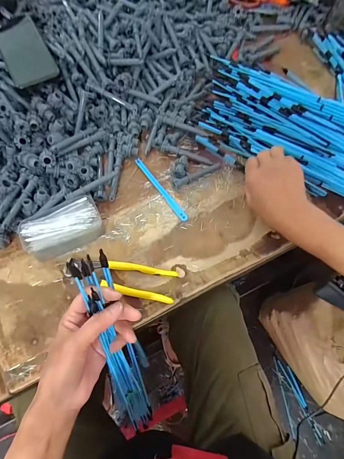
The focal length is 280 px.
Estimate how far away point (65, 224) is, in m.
0.409
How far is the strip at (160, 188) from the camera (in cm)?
46.9
